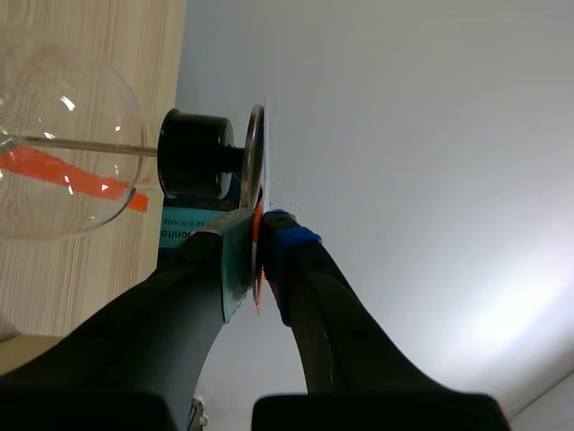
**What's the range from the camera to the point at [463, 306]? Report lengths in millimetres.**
Somewhere near 1460 millimetres.

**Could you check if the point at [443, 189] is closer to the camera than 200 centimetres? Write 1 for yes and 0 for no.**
1

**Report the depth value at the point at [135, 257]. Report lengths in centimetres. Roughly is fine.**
It's roughly 41 centimetres from the lens.

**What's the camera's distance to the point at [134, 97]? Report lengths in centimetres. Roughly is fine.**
It's about 38 centimetres away.

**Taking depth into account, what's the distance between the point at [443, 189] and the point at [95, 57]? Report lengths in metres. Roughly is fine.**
I get 1.04 metres.

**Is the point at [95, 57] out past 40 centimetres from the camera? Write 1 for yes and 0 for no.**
0

